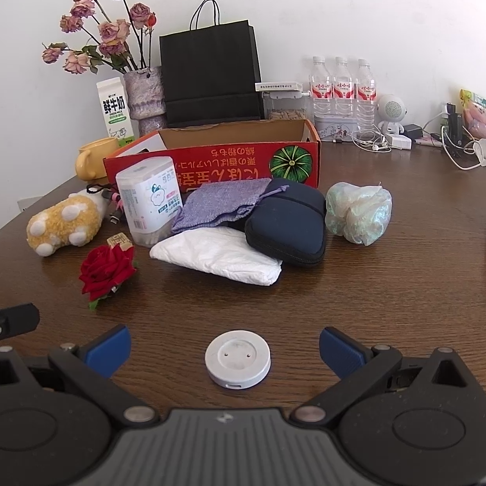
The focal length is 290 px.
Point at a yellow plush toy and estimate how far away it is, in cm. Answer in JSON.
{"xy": [63, 225], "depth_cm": 30.4}
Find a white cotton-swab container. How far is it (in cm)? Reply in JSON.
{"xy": [149, 203], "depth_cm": 28.1}
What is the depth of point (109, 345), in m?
0.103
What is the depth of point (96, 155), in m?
0.557
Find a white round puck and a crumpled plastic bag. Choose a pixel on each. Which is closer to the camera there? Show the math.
White round puck: pixel (237, 358), depth ≈ 17.3 cm
Crumpled plastic bag: pixel (358, 212), depth ≈ 24.1 cm
Comparison: 17.3 < 24.1
Closer: white round puck
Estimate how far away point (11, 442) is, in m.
0.036
